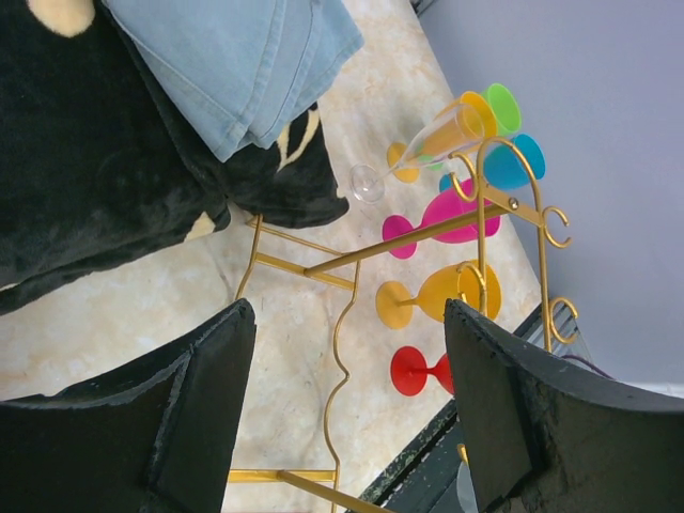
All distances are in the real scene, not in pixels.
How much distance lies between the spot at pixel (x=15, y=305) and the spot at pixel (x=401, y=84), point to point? Around 68.6cm
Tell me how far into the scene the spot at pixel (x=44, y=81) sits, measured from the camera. Around 26.9cm
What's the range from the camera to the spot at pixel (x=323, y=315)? Around 57.7cm
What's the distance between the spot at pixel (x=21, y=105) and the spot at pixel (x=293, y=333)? Around 37.0cm
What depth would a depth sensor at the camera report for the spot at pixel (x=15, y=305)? Around 35.4cm
